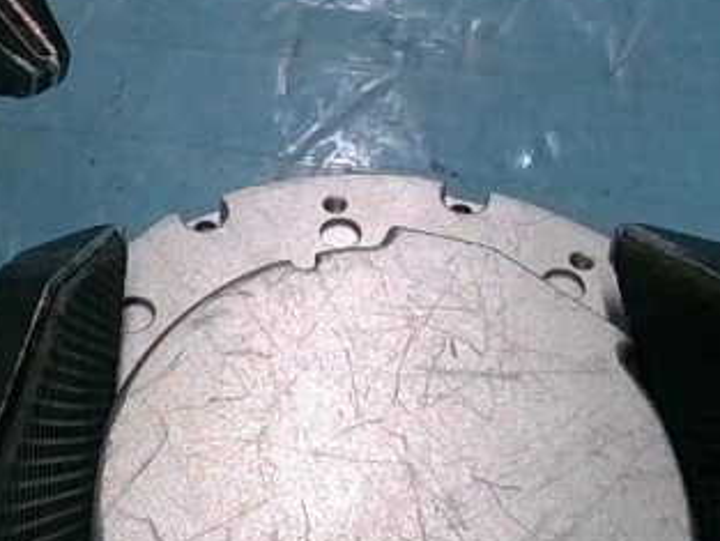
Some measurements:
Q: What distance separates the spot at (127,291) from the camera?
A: 10 centimeters
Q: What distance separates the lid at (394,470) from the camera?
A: 8 centimeters
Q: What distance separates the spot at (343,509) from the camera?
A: 8 centimeters
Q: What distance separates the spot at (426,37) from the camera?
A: 21 centimeters
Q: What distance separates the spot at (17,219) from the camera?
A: 16 centimeters
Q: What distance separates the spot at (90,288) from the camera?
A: 9 centimeters
